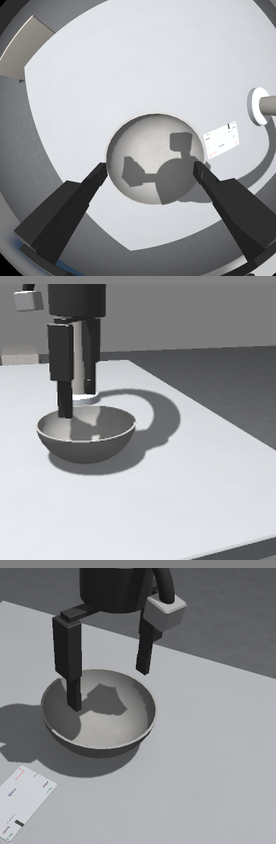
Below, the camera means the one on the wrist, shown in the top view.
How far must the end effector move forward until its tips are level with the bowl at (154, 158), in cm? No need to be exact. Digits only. 8
